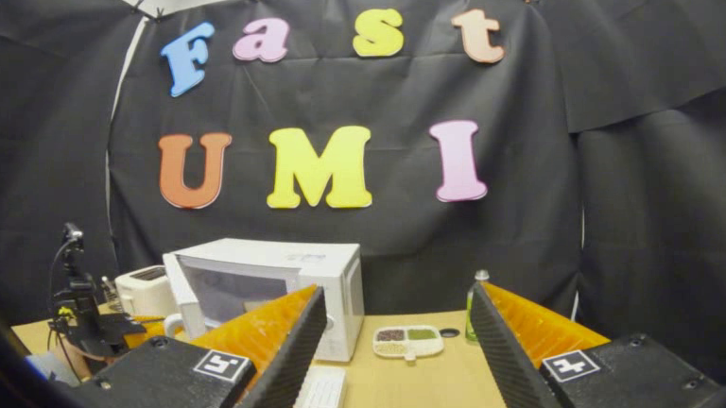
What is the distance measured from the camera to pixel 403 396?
1.461 ft

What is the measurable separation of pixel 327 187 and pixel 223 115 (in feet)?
1.64

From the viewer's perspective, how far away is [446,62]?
0.92 meters

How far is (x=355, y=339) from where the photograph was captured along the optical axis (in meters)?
0.67

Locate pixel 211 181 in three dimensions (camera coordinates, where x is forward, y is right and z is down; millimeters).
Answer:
(985, -546, -75)

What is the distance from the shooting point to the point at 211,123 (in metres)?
0.98

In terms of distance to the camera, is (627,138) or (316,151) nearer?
(627,138)

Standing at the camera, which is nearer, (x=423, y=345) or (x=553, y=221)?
(x=423, y=345)

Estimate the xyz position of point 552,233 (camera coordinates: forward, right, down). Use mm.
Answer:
(889, 644, 135)

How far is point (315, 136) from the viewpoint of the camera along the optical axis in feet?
3.23

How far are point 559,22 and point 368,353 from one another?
142.6cm

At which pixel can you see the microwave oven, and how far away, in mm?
(273, 286), 798 mm

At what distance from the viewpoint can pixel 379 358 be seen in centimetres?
59.9

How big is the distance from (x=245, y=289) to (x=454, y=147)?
816mm

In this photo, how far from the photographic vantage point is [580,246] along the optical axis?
2.867 feet

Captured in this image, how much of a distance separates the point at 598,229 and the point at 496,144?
1.594ft

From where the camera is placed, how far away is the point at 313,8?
3.158 ft
